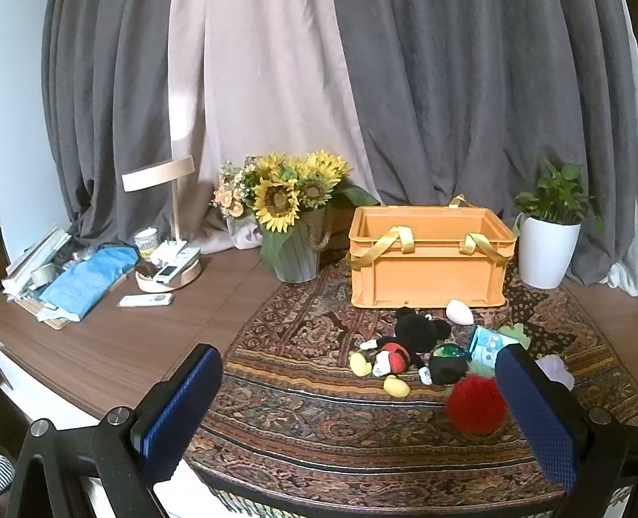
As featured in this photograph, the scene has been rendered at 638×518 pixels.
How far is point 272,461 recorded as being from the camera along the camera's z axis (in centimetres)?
33.2

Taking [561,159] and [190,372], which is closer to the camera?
[190,372]

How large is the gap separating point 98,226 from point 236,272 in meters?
0.63

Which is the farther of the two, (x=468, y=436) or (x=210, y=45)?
(x=210, y=45)

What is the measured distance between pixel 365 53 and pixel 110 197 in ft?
2.91

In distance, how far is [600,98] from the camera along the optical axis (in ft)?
1.36

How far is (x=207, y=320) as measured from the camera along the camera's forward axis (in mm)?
613

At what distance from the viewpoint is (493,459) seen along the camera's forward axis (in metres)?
0.29

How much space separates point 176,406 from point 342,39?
82.5 cm

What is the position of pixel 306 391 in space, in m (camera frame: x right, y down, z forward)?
(-0.021, 0.183, 0.433)

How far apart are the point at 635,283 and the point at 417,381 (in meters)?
0.59

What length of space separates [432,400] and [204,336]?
401 millimetres

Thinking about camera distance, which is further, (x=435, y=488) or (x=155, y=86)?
(x=155, y=86)

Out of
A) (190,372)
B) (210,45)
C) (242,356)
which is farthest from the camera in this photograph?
(210,45)

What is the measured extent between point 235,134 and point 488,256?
2.035ft

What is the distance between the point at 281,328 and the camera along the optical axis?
1.873ft

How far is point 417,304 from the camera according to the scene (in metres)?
0.58

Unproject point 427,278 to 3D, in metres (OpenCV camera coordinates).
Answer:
(0.189, 0.034, 0.558)

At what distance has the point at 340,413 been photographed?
0.39 metres

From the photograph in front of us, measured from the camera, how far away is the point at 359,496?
283mm

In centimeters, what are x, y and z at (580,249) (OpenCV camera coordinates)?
(60.4, -2.0, 59.4)

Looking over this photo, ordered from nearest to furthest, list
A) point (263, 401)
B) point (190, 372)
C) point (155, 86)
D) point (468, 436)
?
point (190, 372) → point (468, 436) → point (263, 401) → point (155, 86)

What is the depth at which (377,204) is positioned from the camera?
2.399 feet
